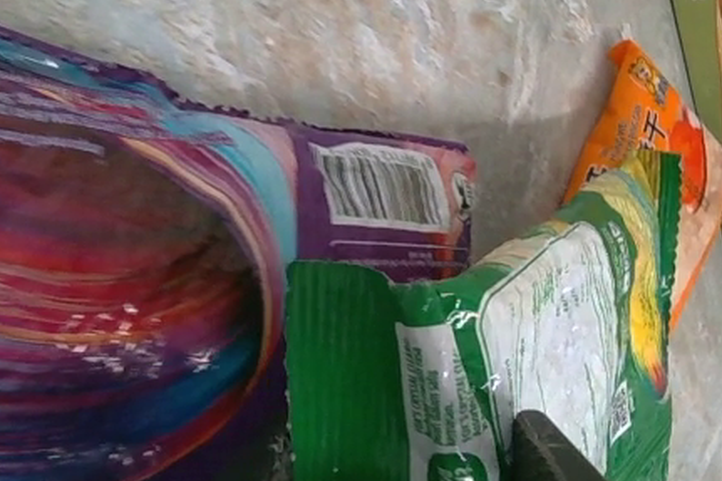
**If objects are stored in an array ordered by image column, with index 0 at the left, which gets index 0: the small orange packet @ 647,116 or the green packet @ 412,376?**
the green packet

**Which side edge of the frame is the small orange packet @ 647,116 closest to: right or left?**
right

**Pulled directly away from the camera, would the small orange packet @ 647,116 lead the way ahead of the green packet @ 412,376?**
yes

